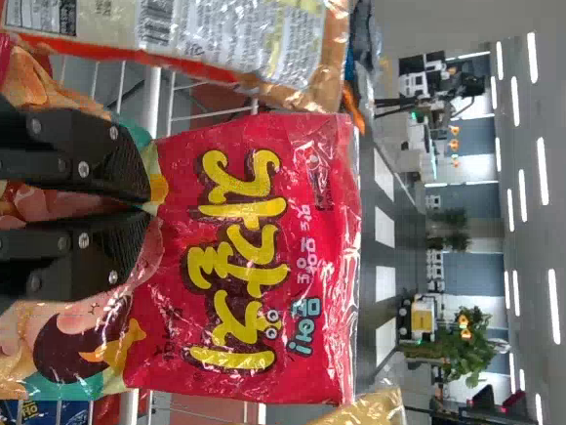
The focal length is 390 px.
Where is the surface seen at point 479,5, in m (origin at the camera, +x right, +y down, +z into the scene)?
(0.944, -0.997, 1.812)

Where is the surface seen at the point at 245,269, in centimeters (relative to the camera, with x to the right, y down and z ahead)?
(-1.7, 2.6, 17.5)

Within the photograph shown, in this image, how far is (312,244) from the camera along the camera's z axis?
6.94 inches

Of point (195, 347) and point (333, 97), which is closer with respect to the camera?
point (195, 347)

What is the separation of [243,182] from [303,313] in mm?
66

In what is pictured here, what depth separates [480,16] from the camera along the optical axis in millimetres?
1873

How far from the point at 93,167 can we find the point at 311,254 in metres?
0.097

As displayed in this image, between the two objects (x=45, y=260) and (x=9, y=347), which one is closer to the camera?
(x=45, y=260)

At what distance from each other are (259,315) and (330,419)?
0.080 meters

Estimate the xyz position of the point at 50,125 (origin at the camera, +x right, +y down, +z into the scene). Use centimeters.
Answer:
(-6.9, -2.6, 11.2)

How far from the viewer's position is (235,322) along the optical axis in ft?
0.571

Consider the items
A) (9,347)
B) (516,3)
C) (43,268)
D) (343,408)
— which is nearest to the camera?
(43,268)

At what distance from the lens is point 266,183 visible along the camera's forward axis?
7.02 inches

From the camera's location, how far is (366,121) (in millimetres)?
1505

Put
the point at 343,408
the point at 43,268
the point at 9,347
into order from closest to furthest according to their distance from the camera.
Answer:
the point at 43,268 → the point at 9,347 → the point at 343,408

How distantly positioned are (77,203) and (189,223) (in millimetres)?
46

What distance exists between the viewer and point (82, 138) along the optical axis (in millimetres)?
123

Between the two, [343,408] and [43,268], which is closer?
[43,268]

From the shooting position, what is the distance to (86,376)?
16.7cm

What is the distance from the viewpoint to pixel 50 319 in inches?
6.44

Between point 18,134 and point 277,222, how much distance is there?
10.5 centimetres

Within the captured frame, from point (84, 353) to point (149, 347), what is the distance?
0.090 ft

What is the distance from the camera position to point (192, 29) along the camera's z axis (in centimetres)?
21.1
